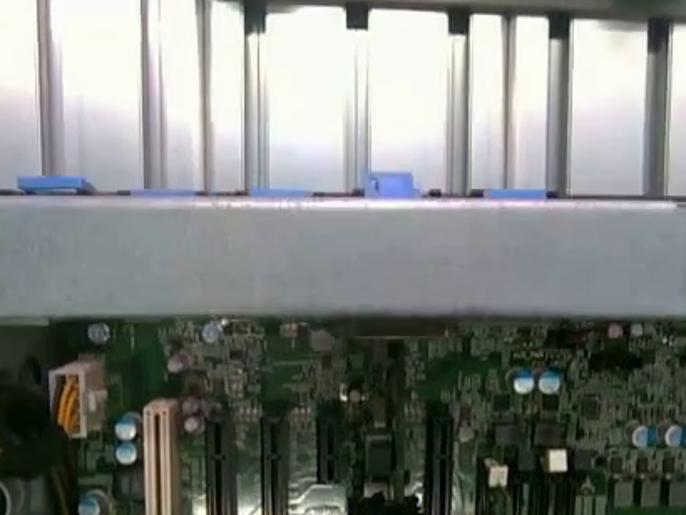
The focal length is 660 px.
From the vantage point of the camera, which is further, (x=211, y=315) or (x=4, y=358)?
(x=4, y=358)

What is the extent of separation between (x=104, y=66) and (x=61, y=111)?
2.4 cm

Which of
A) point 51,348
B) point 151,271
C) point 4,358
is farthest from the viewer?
point 51,348

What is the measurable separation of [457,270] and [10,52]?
0.768ft

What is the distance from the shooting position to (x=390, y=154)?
0.861ft

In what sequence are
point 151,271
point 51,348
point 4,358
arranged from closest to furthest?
1. point 151,271
2. point 4,358
3. point 51,348

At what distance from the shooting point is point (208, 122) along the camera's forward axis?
0.262m

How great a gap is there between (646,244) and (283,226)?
5.2 cm

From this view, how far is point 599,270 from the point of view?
94 mm

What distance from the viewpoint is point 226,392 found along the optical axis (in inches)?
9.53

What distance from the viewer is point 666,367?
0.799 ft

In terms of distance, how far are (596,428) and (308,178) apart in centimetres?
14.6

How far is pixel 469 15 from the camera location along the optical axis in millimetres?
264

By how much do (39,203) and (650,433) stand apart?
0.225 metres

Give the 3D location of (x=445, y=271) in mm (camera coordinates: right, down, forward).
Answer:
(15, 2, 93)

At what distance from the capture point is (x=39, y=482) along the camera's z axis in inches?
8.91

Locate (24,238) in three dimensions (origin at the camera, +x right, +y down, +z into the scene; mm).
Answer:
(-44, -3, 93)

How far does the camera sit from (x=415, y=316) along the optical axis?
94mm

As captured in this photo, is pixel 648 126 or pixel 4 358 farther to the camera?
pixel 648 126

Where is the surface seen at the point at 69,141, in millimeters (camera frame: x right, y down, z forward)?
(-105, -44, 260)

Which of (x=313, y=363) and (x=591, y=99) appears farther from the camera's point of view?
(x=591, y=99)

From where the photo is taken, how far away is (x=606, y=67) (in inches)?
10.41

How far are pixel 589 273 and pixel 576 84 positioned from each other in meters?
0.193
